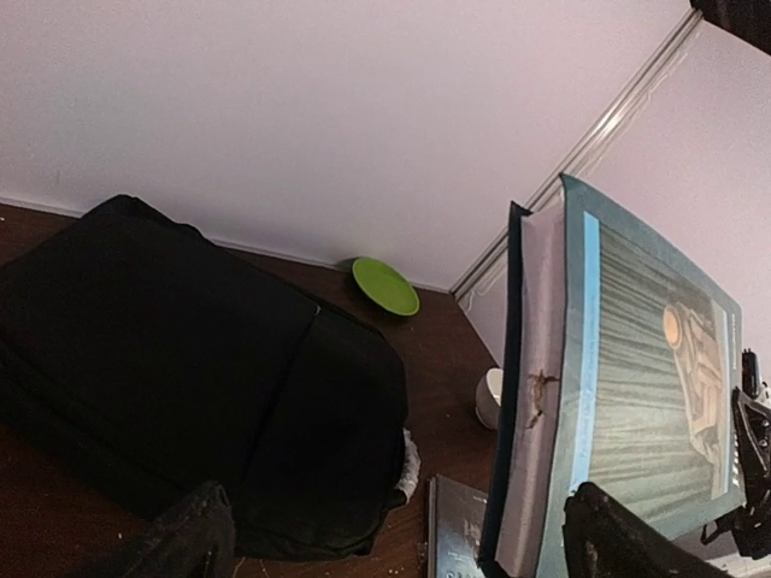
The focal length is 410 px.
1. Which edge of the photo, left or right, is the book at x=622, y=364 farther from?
left
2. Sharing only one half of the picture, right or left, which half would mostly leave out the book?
left
